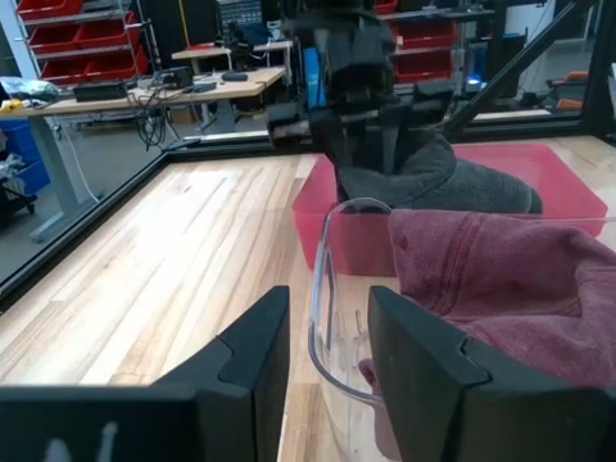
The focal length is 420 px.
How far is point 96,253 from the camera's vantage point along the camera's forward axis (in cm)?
48.0

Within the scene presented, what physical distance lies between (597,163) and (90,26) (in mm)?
4911

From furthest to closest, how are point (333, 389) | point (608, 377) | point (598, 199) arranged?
point (598, 199) → point (333, 389) → point (608, 377)

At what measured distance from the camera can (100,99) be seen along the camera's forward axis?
2.190 m

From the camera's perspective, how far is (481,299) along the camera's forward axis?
0.798ft

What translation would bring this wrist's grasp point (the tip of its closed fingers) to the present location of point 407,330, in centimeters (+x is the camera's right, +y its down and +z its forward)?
(1.2, -0.2, -3.3)

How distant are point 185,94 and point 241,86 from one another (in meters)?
0.286

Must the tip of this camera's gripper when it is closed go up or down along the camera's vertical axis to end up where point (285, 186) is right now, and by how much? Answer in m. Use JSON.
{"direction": "up", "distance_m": 0.086}

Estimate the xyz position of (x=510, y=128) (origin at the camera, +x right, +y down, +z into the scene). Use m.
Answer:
(0.343, -0.173, 0.716)

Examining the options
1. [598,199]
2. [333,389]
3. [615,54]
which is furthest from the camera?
[615,54]

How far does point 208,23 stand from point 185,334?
4.349 meters

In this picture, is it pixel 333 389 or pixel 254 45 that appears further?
pixel 254 45

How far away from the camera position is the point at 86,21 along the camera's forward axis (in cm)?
417.3

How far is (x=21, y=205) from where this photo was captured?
110.50 inches

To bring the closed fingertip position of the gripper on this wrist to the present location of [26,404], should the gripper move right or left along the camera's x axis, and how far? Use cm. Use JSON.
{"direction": "left", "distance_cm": 3.0}

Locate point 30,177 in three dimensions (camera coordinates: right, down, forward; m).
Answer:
(-2.069, -0.397, 2.999)

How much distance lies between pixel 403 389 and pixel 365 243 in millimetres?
288

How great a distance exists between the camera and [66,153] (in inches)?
111.24

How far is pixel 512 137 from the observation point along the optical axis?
72.0cm

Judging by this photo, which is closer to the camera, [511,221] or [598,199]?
[511,221]

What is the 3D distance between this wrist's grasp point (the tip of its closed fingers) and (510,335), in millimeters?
113

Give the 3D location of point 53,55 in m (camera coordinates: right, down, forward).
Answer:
(-2.592, -1.782, 4.111)

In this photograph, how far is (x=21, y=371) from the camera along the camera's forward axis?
0.317 meters

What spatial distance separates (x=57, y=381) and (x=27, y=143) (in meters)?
3.340

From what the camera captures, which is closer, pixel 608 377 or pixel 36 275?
pixel 608 377

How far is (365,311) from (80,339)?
244mm

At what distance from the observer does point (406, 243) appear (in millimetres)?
268
